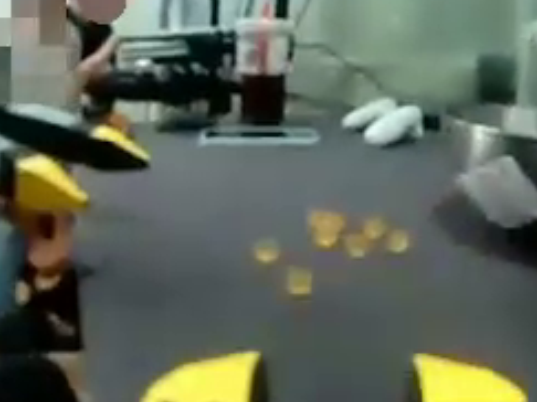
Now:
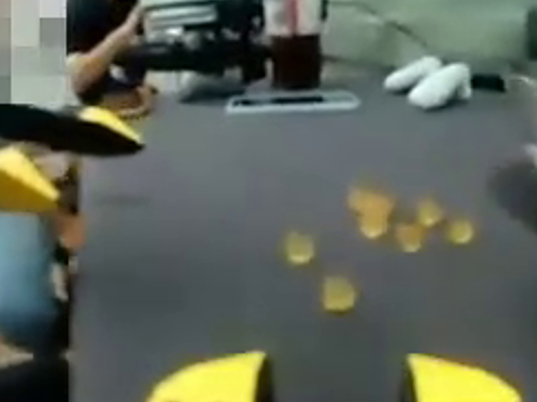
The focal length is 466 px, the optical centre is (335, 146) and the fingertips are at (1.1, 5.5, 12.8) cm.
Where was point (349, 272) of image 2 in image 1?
[307, 268]
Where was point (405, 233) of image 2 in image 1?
[352, 241]
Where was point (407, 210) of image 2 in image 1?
[356, 225]
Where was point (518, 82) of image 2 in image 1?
[451, 123]
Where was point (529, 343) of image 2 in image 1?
[459, 338]
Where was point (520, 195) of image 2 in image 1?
[455, 218]
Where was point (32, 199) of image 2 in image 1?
[65, 202]
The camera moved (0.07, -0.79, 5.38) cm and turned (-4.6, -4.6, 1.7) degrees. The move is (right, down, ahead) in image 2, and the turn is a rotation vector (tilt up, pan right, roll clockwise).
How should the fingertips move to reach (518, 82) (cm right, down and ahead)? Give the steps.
In image 1: (451, 123)
Lens distortion: too large to triangulate
Depth ≈ 25.3 cm
Right of the camera ≈ 10.5 cm
Down from the camera ≈ -3.7 cm
From the fingertips = (right, down, depth) − fingertips = (10.5, -3.7, 25.3) − (1.1, 5.5, 12.8) = (9.4, -9.2, 12.5) cm
Between the fingers? no
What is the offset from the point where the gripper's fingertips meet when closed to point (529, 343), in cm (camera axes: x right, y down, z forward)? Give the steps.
In image 1: (459, 338)
Lens distortion: too large to triangulate
Depth ≈ 16.3 cm
Right of the camera ≈ 7.7 cm
Down from the camera ≈ 7.9 cm
From the fingertips = (right, down, depth) − fingertips = (7.7, 7.9, 16.3) − (1.1, 5.5, 12.8) = (6.6, 2.4, 3.5) cm
Between the fingers? no
